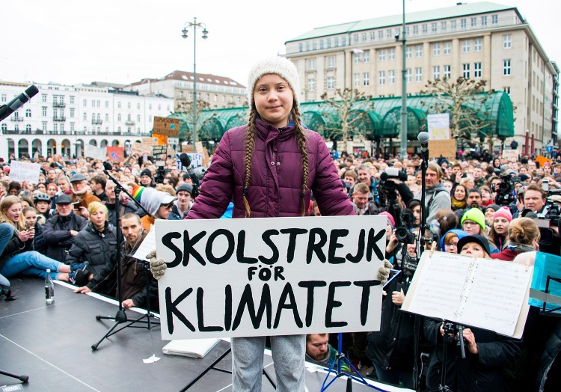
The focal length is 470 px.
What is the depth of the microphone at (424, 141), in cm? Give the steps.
Opposite edges: (421, 131), (427, 151)
Physical size across the line of sight ≈ 15.3 cm
Apparent size = sqrt((427 - 421)^2 + (151 - 131)^2) = 21 px
Distance from the camera = focal length * physical size / apparent size = 470 * 15.3 / 21 = 342.4 cm
